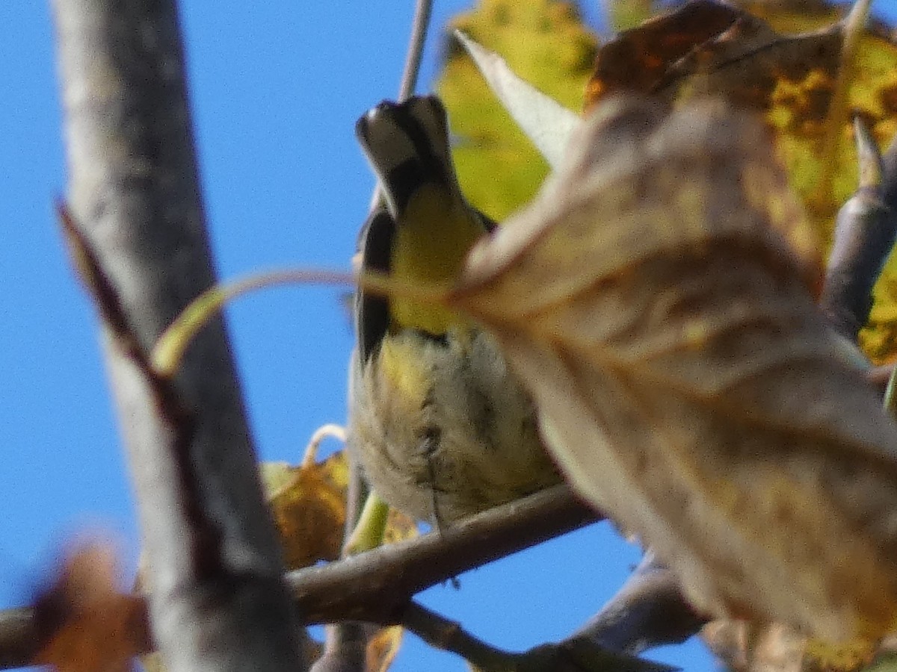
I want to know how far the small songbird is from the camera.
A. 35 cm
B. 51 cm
B
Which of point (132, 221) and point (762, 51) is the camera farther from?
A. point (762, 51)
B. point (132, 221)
A
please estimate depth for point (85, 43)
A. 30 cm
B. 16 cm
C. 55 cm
A
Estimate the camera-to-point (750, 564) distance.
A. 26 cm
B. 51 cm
A
